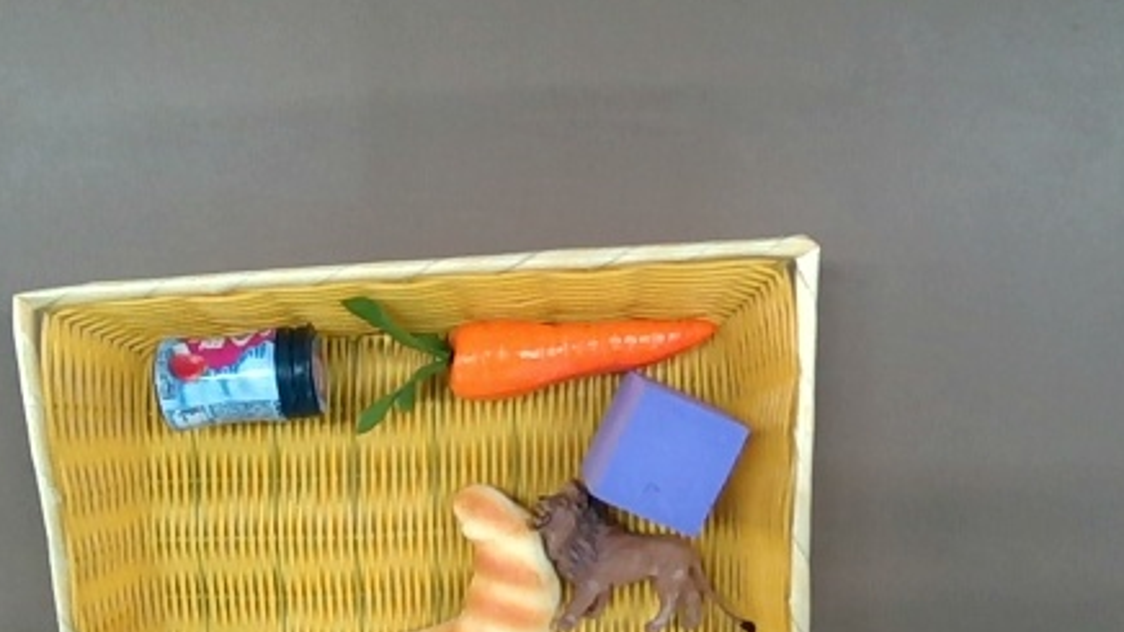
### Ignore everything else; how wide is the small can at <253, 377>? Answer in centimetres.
Close to 4 centimetres.

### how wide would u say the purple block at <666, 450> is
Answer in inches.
The purple block at <666, 450>: about 3 inches.

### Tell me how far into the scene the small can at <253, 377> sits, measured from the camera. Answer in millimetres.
Roughly 494 millimetres.

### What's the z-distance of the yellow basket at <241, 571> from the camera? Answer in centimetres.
Around 56 centimetres.

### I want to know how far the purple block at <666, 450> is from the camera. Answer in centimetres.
It's about 49 centimetres away.

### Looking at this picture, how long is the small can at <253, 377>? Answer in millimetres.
About 84 millimetres.

